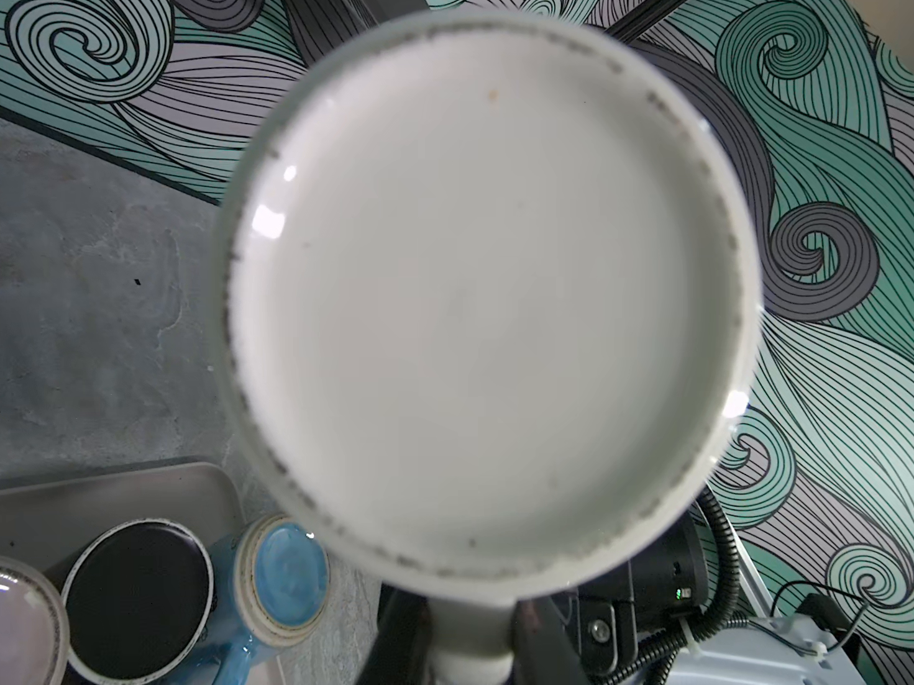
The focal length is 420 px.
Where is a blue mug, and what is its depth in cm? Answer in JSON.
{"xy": [268, 562], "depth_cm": 28.7}
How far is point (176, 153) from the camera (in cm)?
56.4
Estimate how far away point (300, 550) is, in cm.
31.3
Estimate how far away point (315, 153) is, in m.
0.052
